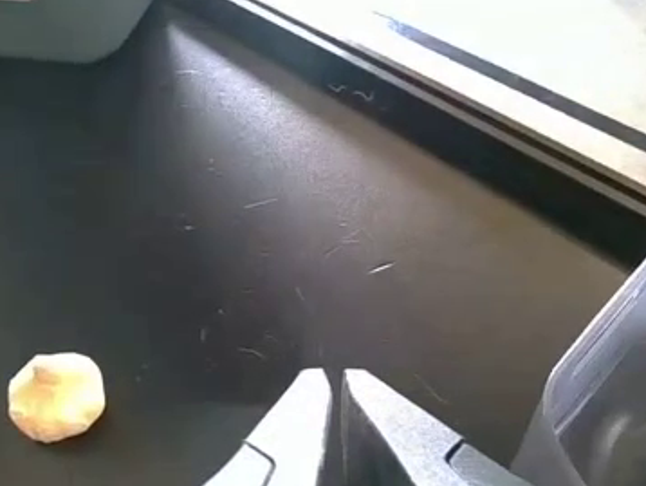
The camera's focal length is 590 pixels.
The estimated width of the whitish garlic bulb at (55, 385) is 3.4 cm.
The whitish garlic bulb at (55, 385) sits 22.2 cm from the camera.
